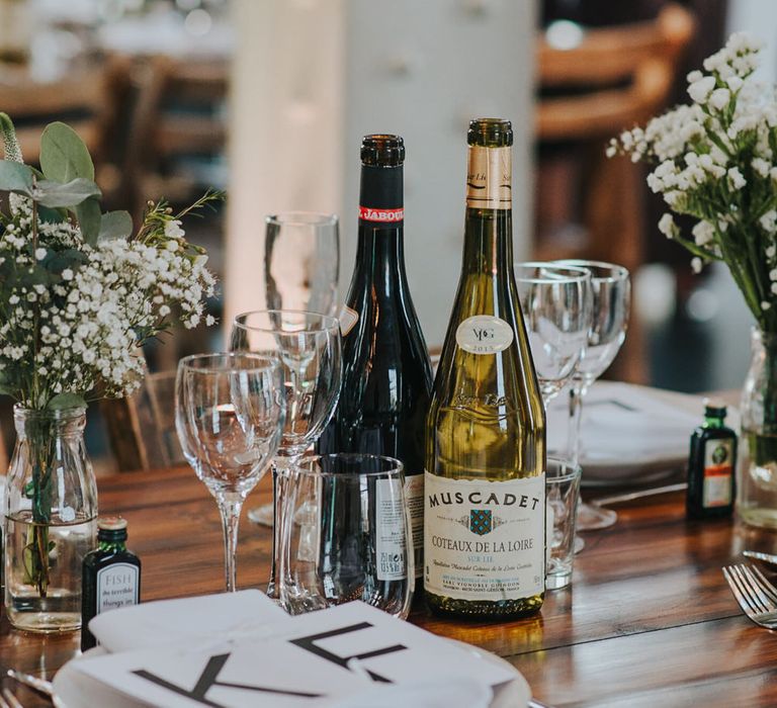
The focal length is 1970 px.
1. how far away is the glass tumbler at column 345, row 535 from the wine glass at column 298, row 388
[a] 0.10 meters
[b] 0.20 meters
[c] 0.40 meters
a
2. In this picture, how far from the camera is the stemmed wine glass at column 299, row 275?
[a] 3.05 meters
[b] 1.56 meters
b
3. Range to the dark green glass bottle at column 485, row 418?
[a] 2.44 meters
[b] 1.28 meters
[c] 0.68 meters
b
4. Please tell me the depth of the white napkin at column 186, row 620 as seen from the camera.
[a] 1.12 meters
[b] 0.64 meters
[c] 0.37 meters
a
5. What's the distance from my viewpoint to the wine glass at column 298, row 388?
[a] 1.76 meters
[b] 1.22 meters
b
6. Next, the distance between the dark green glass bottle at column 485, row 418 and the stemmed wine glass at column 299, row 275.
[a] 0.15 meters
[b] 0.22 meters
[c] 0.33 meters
c
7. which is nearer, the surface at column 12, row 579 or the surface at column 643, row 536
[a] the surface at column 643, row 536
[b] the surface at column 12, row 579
b
